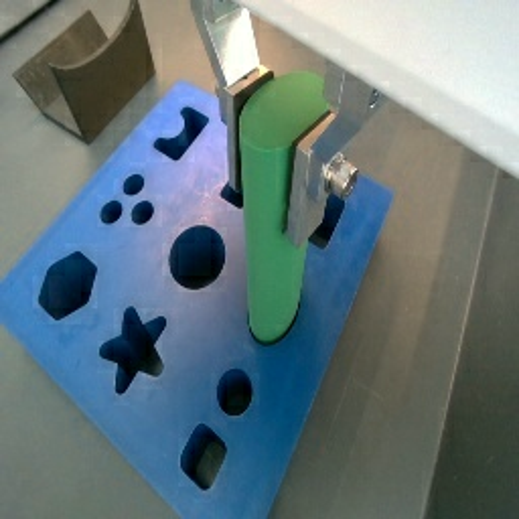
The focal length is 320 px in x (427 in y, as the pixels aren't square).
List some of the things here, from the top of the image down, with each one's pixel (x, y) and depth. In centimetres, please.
brown curved block: [82, 78]; 33.3 cm
blue shape sorting board: [215, 434]; 19.2 cm

